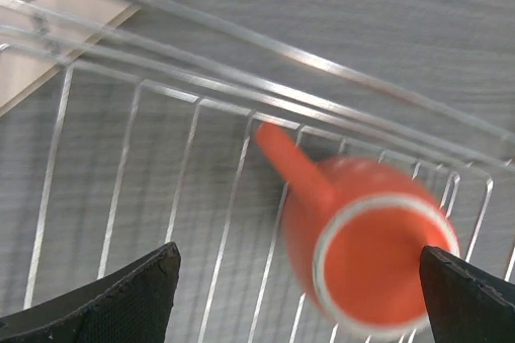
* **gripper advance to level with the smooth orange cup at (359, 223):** 0.6 centimeters
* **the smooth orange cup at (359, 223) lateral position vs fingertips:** right 2.0 centimeters
